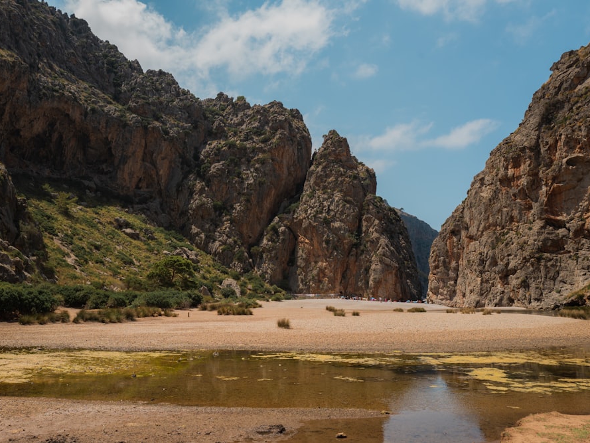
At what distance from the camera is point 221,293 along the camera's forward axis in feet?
206

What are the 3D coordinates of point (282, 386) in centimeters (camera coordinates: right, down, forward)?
(-30, 384, 945)

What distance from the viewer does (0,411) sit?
7013 millimetres

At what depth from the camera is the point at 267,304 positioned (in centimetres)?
5106

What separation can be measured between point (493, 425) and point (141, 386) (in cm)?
735

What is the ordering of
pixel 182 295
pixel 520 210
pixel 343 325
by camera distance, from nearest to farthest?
1. pixel 343 325
2. pixel 182 295
3. pixel 520 210

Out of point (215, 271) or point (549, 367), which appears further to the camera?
point (215, 271)

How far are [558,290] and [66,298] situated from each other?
49.5 m

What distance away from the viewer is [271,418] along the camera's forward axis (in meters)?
7.04

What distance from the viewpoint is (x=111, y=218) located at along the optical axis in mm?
71797

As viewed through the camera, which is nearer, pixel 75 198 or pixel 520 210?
pixel 520 210

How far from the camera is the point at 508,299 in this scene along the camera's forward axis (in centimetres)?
5254

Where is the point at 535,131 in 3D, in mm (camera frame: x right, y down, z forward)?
(32195, -12121, 55915)

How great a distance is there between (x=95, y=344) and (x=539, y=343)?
59.4 ft

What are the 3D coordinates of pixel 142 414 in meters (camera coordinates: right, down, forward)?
(-2.74, 3.44, 7.20)

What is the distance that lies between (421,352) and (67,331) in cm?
1656

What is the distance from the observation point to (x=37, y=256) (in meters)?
42.3

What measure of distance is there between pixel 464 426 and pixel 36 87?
85.9m

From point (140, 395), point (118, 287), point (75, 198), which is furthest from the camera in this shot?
point (75, 198)

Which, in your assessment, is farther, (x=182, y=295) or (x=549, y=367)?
(x=182, y=295)

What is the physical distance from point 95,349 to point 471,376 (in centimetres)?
1297

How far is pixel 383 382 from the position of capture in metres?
9.93

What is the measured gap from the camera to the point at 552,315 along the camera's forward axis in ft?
110
